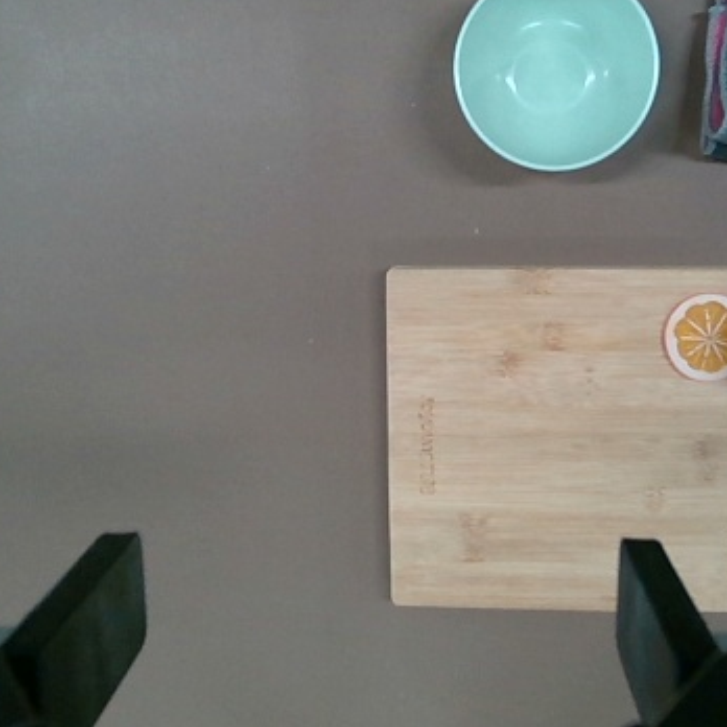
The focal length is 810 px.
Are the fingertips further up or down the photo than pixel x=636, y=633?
up

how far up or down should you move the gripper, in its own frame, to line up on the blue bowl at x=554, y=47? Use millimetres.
up by 156 millimetres

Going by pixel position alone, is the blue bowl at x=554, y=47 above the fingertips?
yes

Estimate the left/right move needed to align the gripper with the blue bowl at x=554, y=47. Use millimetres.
right by 86 millimetres

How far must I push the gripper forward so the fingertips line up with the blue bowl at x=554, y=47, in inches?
14.5 inches

